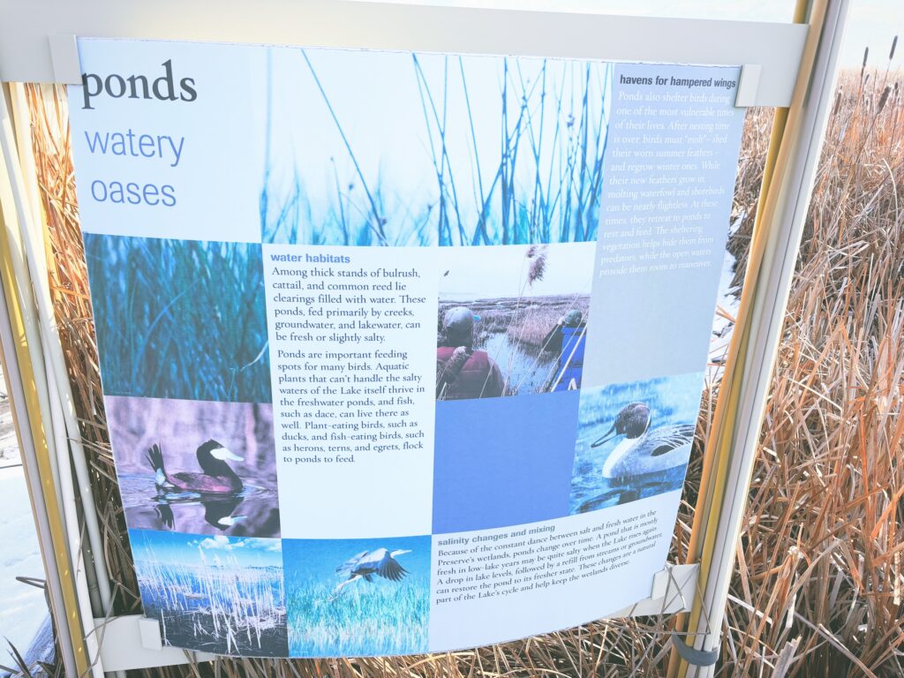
Find the distance between the sign panel located at 400,334 and the camera. (in centimetres) Roughly is fine. Write numbers in words.
Ninety-one centimetres.
Let me know whether the point at 436,377 is farther from the camera than 190 centimetres.
No.
Along the viewing direction, how far away is the point at 662,282? (in centimetres) Roughly is fine. Write numbers in words.
One hundred centimetres.
Which one's further back, the point at 306,157 or the point at 449,546?
The point at 449,546.
What distance is there between the sign panel located at 400,334 and the point at 436,377? (in centimetres) Roughly is fine. Write numbers in words.
Six centimetres.
